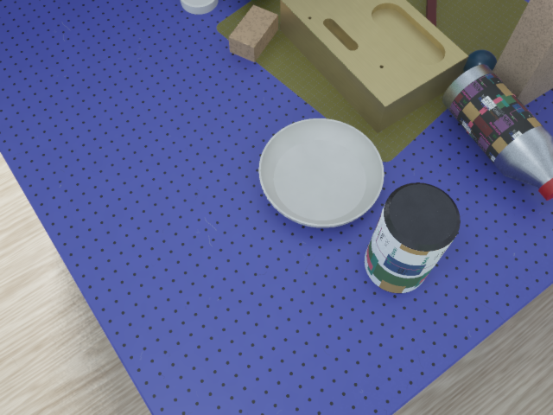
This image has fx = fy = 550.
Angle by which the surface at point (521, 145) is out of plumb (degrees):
56°
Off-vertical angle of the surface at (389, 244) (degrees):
0°
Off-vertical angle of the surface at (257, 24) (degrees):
90°
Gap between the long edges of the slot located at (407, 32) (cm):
4.3 centimetres
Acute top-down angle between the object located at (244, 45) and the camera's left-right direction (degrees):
62°
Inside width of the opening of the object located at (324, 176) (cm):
13.4 centimetres
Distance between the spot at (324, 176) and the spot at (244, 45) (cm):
20.1 centimetres
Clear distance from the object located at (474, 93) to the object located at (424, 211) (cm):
12.5 centimetres
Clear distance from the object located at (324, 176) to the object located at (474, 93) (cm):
10.5 centimetres
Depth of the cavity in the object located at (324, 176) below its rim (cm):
2.1 centimetres
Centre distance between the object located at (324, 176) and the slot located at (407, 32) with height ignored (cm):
20.5 centimetres
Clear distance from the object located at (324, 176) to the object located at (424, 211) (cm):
2.6 centimetres
